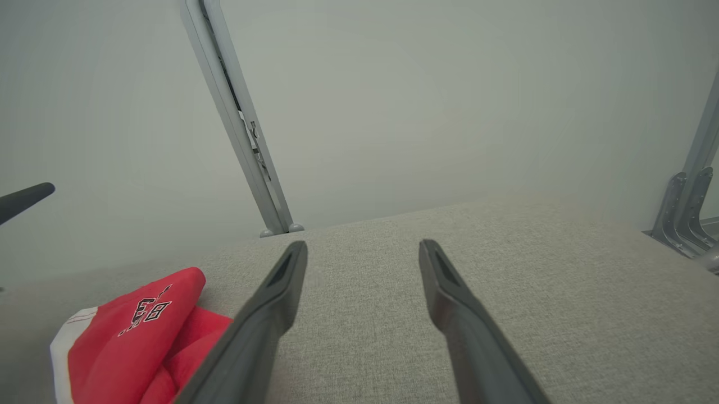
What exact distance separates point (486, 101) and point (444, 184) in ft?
0.631

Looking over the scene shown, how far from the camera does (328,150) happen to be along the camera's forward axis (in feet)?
2.054

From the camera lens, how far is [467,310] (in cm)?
7.3

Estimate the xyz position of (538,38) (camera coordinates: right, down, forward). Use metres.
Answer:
(0.340, -0.348, 0.508)

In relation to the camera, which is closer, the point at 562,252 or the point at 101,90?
the point at 562,252

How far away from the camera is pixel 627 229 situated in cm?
29.4

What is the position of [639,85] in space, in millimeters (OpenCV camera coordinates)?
(572, -281, 531)

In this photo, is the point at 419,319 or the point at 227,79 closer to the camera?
the point at 419,319

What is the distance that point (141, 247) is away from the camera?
73.6 cm

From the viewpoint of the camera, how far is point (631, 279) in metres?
0.229

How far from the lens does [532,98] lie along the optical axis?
558 mm

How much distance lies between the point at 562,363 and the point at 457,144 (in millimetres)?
515

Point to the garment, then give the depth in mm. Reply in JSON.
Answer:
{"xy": [135, 343], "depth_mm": 199}

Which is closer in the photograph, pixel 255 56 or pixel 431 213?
pixel 431 213

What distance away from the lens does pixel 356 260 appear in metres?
0.313

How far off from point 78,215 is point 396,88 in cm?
85.1

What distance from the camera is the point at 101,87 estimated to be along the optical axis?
553mm

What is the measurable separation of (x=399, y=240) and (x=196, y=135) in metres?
0.529
